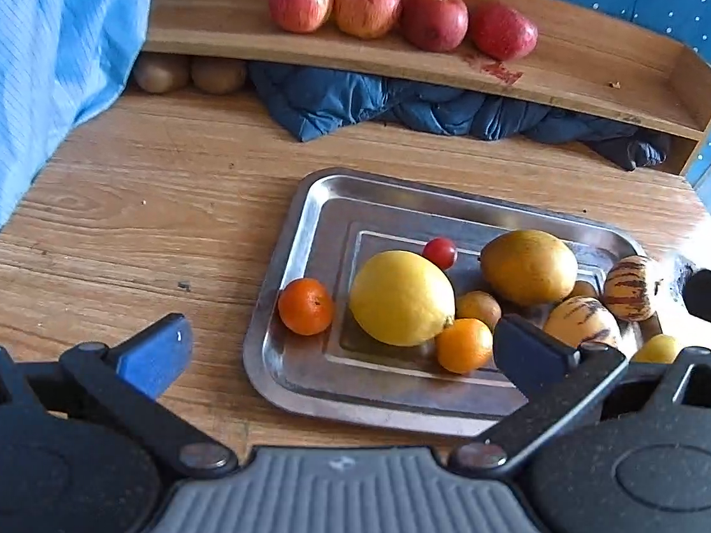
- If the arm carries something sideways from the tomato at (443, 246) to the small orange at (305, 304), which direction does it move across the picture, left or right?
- Left.
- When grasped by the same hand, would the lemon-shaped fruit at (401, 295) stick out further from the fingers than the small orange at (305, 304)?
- Yes.
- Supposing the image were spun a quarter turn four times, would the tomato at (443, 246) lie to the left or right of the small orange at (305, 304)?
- Right.
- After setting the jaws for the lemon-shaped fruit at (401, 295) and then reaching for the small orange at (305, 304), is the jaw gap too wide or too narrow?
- Too wide.
